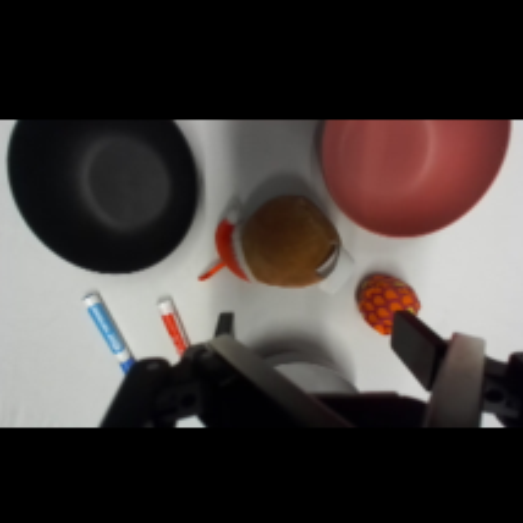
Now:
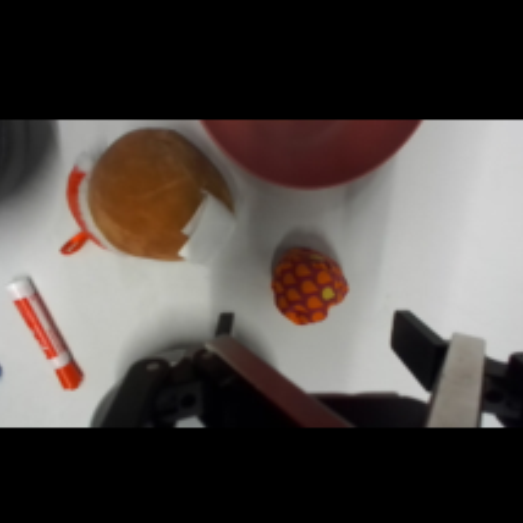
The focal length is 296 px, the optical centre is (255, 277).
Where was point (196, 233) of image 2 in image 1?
[333, 273]
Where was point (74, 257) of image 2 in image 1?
[206, 282]
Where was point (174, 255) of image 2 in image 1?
[303, 285]
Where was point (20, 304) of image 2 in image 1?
[166, 318]
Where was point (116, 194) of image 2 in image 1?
[274, 245]
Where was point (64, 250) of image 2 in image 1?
[201, 278]
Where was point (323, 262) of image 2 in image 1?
[405, 288]
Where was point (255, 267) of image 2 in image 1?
[343, 289]
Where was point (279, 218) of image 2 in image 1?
[364, 252]
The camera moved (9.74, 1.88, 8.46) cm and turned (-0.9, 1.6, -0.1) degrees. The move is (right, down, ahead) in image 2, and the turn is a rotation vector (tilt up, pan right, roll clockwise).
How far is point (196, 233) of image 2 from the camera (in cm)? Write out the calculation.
In image 1: (333, 273)
Lens distortion: small
With the camera's turn undone = (333, 273) rotated by (0.9, -1.6, 0.1) degrees = (324, 269)
Parallax in x = 324 − 196 = 128 px
Pixels from centre = 324 − 255 = 69 px
Depth = (focal length × move right − pixels from centre × move ahead) / parallax = (296 × 9.74 − 69 × 8.46) / 128 = (2883.04 − 583.74) / 128 = 2299.3 / 128 = 18.0 cm
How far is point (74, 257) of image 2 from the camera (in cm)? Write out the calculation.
In image 1: (206, 282)
Lens distortion: small
With the camera's turn undone = (206, 282) rotated by (0.9, -1.6, 0.1) degrees = (197, 277)
Parallax in x = 197 − 74 = 123 px
Pixels from centre = 197 − 255 = -58 px
Depth = (focal length × move right − pixels from centre × move ahead) / parallax = (296 × 9.74 − (-58) × 8.46) / 123 = (2883.04 − (-490.68)) / 123 = 3373.72 / 123 = 27.4 cm
